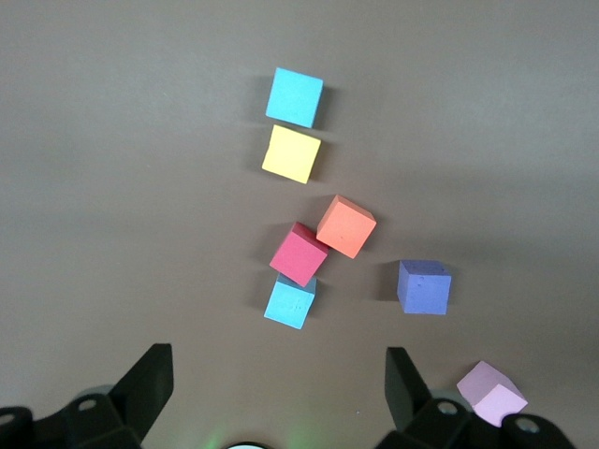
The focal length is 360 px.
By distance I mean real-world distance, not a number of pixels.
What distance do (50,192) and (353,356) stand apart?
0.555 metres

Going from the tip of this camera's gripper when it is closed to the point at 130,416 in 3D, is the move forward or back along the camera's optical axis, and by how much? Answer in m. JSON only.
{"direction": "back", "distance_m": 0.048}

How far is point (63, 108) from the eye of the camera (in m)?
0.526

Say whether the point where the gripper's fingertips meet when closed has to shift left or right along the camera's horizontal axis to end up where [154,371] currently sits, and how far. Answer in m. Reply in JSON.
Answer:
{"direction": "left", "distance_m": 0.044}

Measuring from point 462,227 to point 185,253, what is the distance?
43.1 centimetres

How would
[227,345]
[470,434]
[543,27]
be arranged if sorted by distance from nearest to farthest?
[470,434]
[543,27]
[227,345]

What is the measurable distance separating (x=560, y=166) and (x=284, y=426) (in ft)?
2.032

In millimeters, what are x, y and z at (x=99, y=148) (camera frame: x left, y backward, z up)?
(304, -539, 120)

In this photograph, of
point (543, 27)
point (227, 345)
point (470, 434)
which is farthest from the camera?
point (227, 345)

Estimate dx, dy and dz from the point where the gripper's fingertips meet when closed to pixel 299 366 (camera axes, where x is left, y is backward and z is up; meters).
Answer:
(-0.006, -0.459, -0.175)

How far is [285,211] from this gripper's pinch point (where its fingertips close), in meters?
0.398

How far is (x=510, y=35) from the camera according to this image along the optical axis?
474mm

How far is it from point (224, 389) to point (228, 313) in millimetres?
152

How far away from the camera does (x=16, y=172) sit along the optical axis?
555 millimetres

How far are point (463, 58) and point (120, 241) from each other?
575 mm

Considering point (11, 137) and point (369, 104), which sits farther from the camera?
point (11, 137)

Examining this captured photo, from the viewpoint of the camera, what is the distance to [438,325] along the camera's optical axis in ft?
1.936

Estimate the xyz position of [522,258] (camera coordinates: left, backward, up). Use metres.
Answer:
(-0.338, -0.553, -0.046)

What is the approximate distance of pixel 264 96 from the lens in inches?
20.04

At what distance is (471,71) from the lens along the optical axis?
19.19 inches

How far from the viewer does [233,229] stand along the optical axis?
1.847ft

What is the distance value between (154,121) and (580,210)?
0.638 metres

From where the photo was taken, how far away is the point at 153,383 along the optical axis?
131 mm

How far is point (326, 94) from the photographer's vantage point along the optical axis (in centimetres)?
50.5

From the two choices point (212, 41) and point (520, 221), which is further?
point (520, 221)

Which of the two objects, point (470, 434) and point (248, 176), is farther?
point (248, 176)

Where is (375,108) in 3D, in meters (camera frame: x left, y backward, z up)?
(-0.103, -0.506, 0.167)
